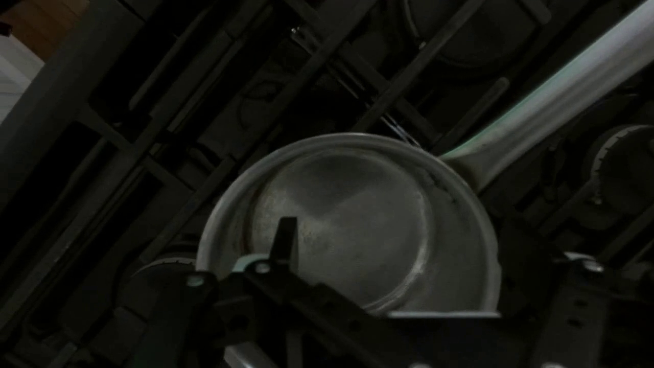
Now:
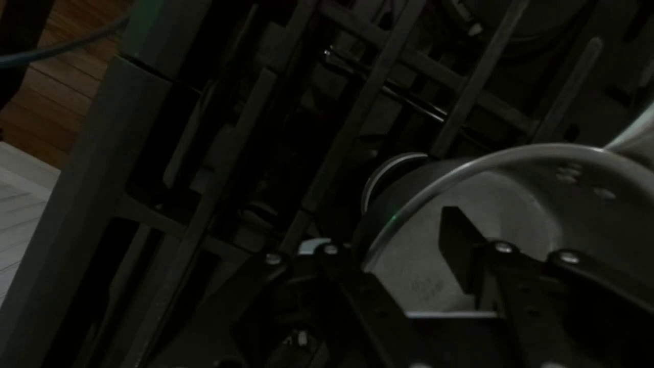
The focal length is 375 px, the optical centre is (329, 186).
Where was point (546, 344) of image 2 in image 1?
on the gripper
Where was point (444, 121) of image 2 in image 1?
[363, 114]
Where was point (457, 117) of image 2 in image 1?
[374, 112]
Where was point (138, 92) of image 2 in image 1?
[114, 23]
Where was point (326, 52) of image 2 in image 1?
[293, 30]
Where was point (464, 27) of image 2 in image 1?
[415, 41]
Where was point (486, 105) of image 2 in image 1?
[402, 109]
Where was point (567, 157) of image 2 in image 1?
[405, 156]
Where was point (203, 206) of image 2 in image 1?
[148, 131]
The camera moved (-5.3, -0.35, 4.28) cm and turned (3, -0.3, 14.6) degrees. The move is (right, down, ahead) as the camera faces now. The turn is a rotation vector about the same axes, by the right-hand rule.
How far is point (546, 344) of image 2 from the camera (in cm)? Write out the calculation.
Match in image 1: it moves with the camera, so can't triangulate
Depth ≈ 7.5 cm
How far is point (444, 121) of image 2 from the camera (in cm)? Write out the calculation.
Match in image 1: (363, 114)
Lens distortion: small
With the camera's turn undone = (363, 114) rotated by (-3, 0.3, -14.6) degrees = (348, 128)
Disparity in x = 348 − 444 = -96 px
Pixels from centre = 348 − 329 = 19 px
Depth = (focal length × move right − pixels from centre × move ahead) ÷ disparity = (375 × (-5.3) − 19 × 4.28) ÷ (-96) = (-1987.5 − 81.32) ÷ (-96) = -2068.82 ÷ (-96) = 21.6 cm
